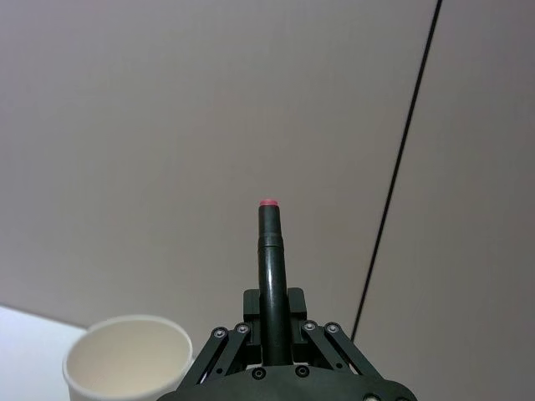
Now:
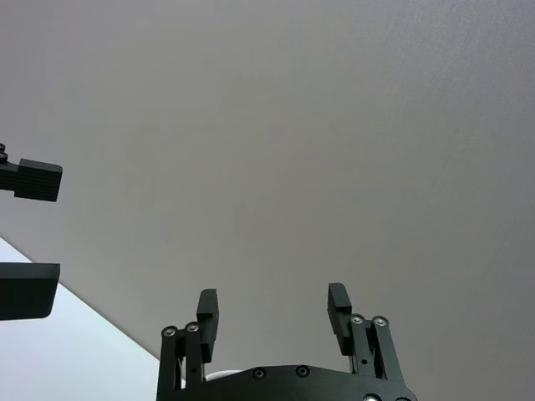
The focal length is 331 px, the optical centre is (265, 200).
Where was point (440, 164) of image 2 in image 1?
[223, 137]
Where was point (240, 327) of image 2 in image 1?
[133, 284]
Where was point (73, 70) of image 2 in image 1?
out of view
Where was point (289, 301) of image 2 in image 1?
[159, 256]
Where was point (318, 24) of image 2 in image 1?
[110, 40]
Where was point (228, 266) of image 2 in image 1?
[109, 244]
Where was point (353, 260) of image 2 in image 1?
[190, 216]
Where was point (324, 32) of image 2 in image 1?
[117, 47]
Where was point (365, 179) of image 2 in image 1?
[181, 157]
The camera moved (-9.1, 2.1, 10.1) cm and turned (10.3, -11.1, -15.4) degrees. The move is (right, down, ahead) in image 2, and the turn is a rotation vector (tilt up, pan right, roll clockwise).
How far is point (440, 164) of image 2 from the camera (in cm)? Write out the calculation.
Same point in image 1: (223, 137)
Lens distortion: small
Corrected for the turn = (223, 137) rotated by (-10.3, 11.1, 15.4) degrees = (297, 197)
Parallax in x = 297 - 440 = -143 px
Pixels from centre = 297 - 265 = 32 px
Depth = (focal length × move right - pixels from centre × move ahead) / parallax = (331 × (-9.1) - 32 × 10.1) / (-143) = (-3012.1 - 323.2) / (-143) = -3335.3 / (-143) = 23.3 cm
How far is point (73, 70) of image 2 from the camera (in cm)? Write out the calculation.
Same point in image 1: out of view, so can't triangulate
Estimated depth ≈ 38.8 cm
